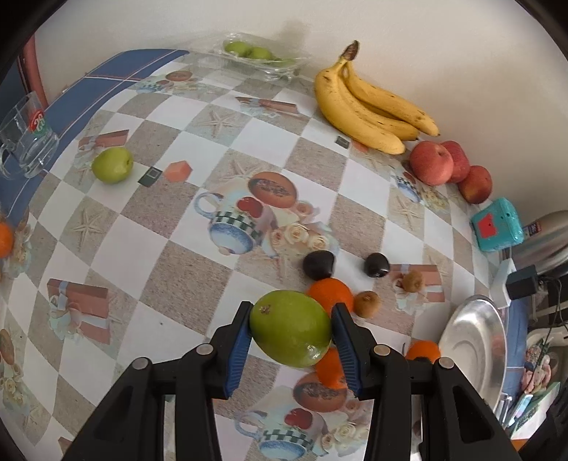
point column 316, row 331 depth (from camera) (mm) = 95
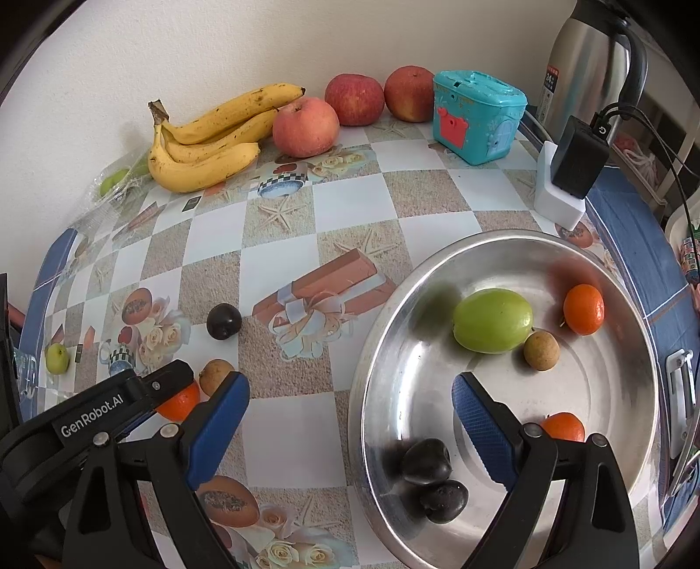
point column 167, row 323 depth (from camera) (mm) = 197
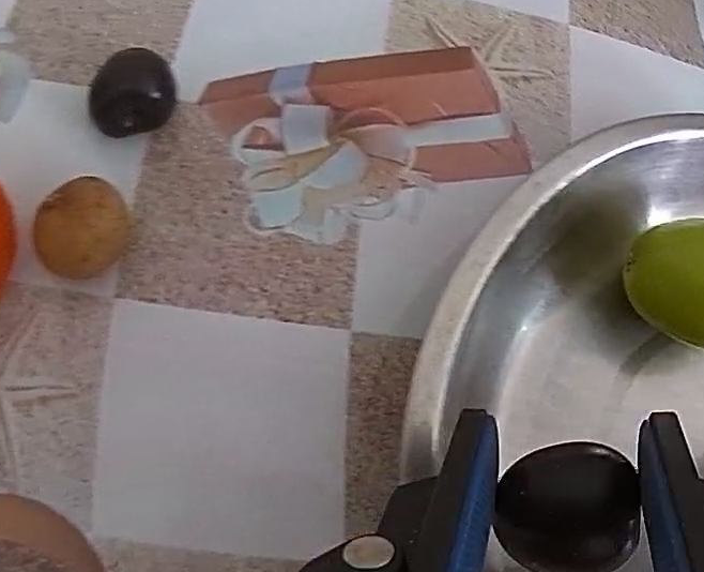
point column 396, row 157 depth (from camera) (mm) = 195
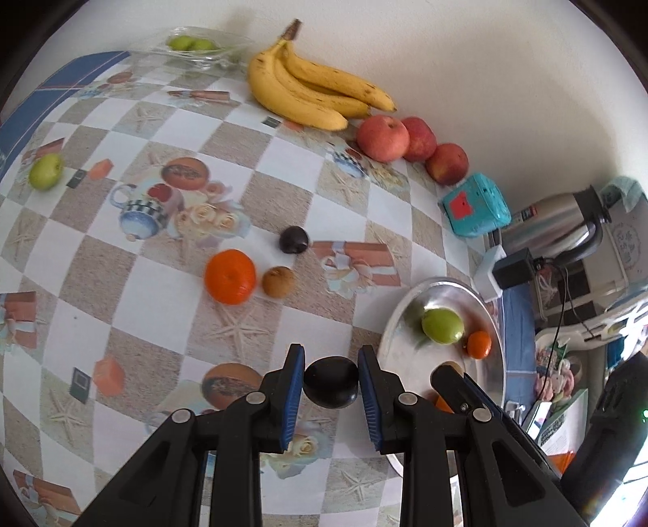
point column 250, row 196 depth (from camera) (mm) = 218
